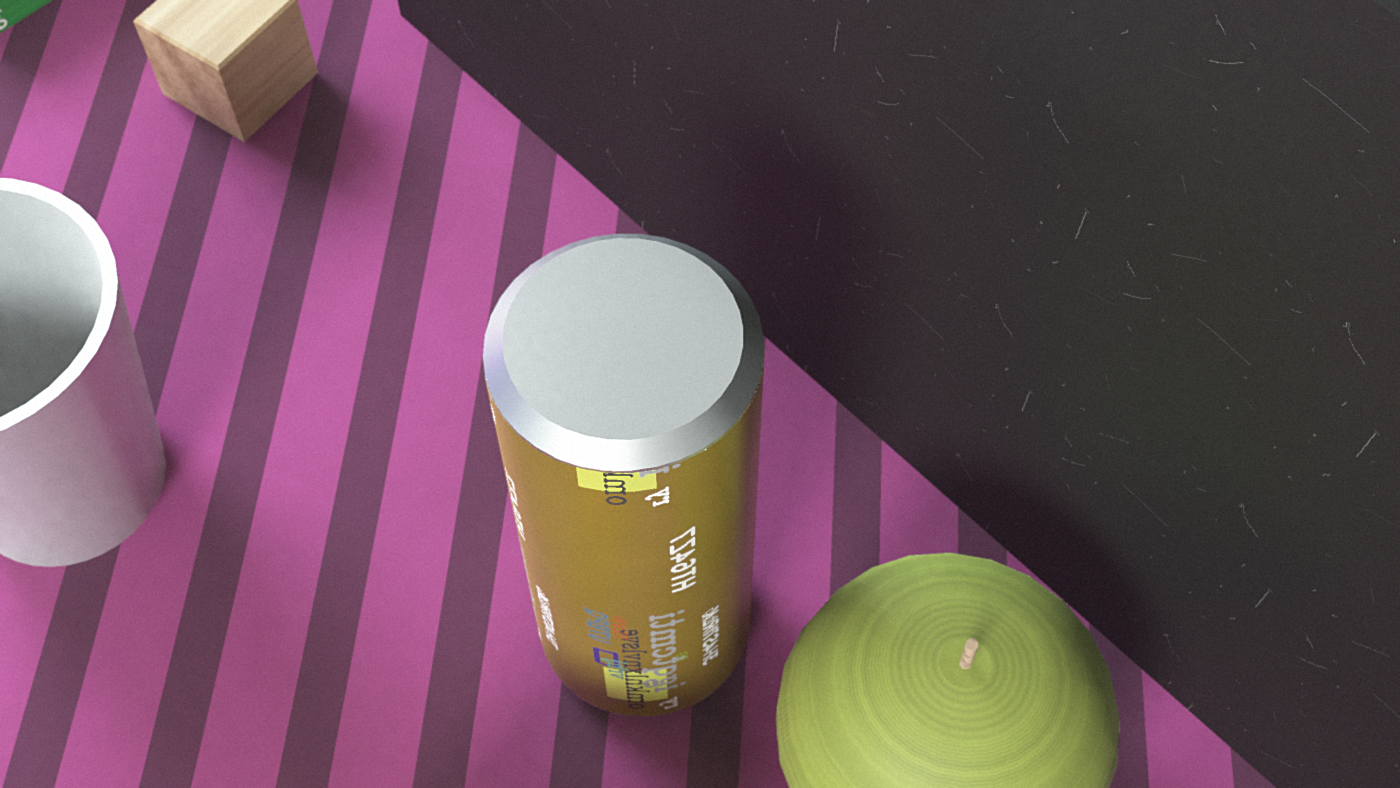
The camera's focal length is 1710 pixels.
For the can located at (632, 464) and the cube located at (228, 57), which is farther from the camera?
The cube
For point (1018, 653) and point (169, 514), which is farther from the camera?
Point (169, 514)
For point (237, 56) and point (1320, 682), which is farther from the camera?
Point (237, 56)
